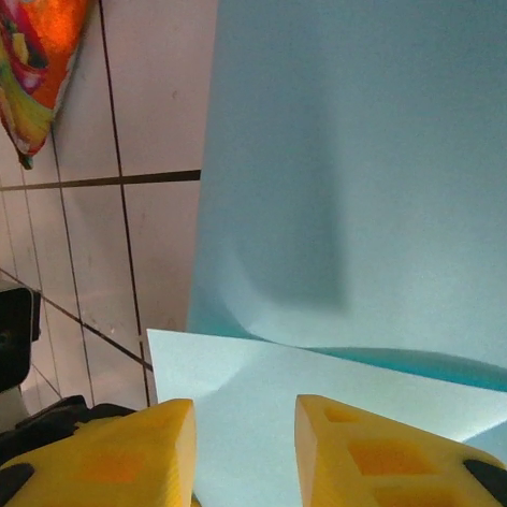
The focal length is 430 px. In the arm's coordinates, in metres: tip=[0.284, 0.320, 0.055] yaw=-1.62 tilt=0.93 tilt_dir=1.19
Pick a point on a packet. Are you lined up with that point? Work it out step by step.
Packet: at (35, 64)
Spot straight below the gripper: (360, 364)
Gap right in the picture ≈ -0.180 m
Gap up in the picture ≈ 0.111 m
Picture right, in the arm's axes = (cos(yaw), sin(yaw)) = (cos(-1.62), sin(-1.62)) = (-0.049, -0.999)
Picture up, in the arm's axes = (-sin(yaw), cos(yaw)) = (0.999, -0.049)
Move = gap right * picture right + gap up * picture up = -0.180 * (-0.049, -0.999) + 0.111 * (0.999, -0.049) = (0.120, 0.174) m
Target = tip + move = (0.284, 0.320) + (0.120, 0.174) = (0.404, 0.494) m
Distance to move = sqrt(0.120^2 + 0.174^2) = 0.211 m
Lined up (within 0.02 m)? 0.211 >= 0.02, so no
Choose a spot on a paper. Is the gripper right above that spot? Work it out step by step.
Paper: at (374, 161)
Spot straight below the gripper: (360, 364)
Gap right in the picture ≈ 0.003 m
Gap up in the picture ≈ 0.054 m
Picture right, in the arm's axes = (cos(yaw), sin(yaw)) = (cos(-1.62), sin(-1.62)) = (-0.049, -0.999)
Picture up, in the arm's axes = (-sin(yaw), cos(yaw)) = (0.999, -0.049)
Move = gap right * picture right + gap up * picture up = 0.003 * (-0.049, -0.999) + 0.054 * (0.999, -0.049) = (0.054, -0.006) m
Target = tip + move = (0.284, 0.320) + (0.054, -0.006) = (0.338, 0.314) m
Distance to move = sqrt(0.054^2 + (-0.006)^2) = 0.054 m
Lined up (within 0.02 m)? 0.054 >= 0.02, so no
